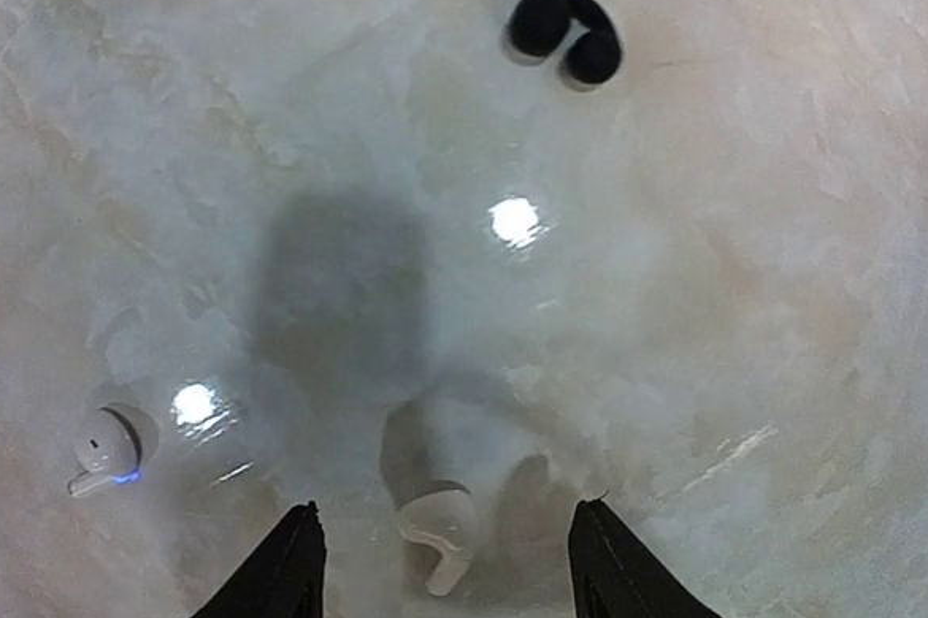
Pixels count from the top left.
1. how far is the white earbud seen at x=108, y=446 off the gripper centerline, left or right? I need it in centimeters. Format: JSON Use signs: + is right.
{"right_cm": -8.1}
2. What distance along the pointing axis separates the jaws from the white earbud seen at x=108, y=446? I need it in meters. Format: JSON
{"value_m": 0.017}
